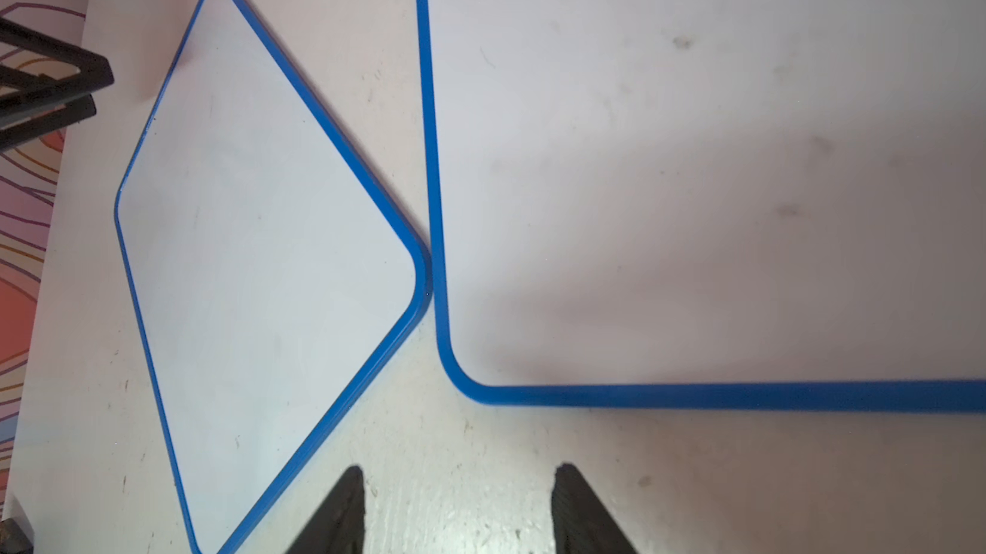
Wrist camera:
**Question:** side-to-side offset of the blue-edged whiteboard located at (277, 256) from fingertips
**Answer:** For the blue-edged whiteboard located at (277, 256): 10.3 cm left.

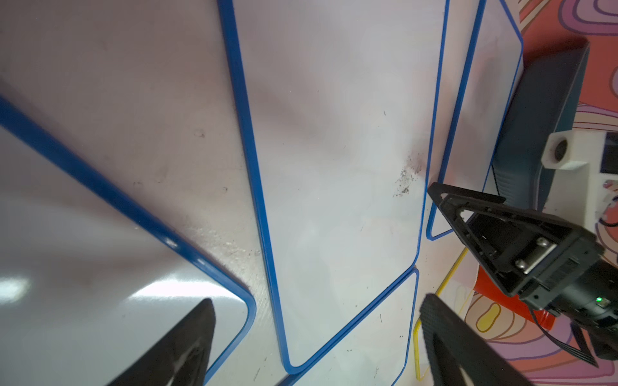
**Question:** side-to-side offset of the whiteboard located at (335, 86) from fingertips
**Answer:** For the whiteboard located at (335, 86): 1.7 cm right.

